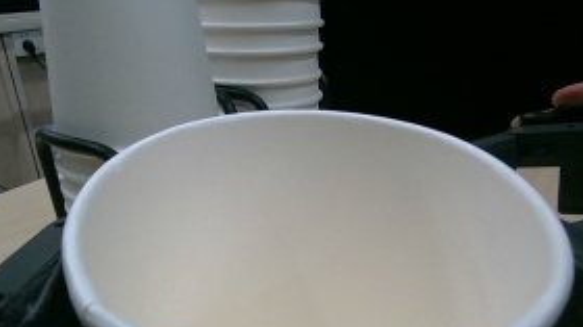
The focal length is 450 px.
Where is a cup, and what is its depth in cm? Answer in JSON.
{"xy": [315, 280], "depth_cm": 11.5}
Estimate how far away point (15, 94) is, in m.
1.46
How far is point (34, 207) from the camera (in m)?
0.41
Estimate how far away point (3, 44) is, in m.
1.39
